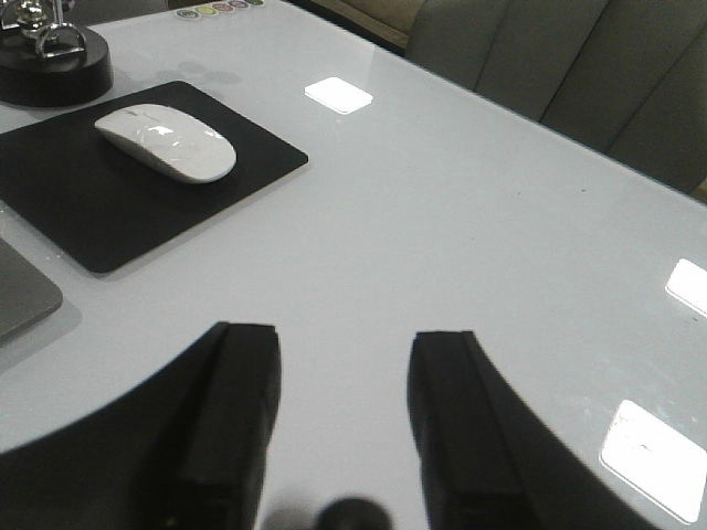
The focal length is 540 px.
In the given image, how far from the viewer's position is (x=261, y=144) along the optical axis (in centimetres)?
47.7

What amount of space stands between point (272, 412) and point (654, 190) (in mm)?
591

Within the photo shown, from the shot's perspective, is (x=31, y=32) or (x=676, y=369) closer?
(x=676, y=369)

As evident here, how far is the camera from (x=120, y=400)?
8.3 cm

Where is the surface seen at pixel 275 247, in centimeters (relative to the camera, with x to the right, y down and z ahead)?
(-5.6, 0.5, 38.5)

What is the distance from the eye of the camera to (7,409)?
259 mm

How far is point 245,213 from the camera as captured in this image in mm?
405

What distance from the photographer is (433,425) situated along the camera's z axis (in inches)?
3.57

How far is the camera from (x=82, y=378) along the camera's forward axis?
280 mm

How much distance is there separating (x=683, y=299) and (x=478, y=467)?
17.66 inches

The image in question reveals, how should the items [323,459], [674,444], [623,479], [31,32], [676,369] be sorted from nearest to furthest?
[323,459]
[623,479]
[674,444]
[676,369]
[31,32]

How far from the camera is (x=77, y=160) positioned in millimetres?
405

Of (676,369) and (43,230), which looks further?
(676,369)

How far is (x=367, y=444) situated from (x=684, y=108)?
2.472ft

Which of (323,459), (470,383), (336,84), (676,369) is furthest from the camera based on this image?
(336,84)

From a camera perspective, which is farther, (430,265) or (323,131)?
(323,131)

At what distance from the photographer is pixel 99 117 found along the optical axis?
17.76 inches

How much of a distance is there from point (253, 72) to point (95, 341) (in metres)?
0.370

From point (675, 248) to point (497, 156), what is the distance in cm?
18.5

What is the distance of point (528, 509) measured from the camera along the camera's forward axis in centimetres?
7.1

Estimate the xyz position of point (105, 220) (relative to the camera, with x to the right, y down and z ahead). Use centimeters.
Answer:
(-16.7, -1.4, 36.5)

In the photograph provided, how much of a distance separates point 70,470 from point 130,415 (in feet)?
0.045

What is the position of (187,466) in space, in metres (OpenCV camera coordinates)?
(-0.024, 0.033, 0.079)
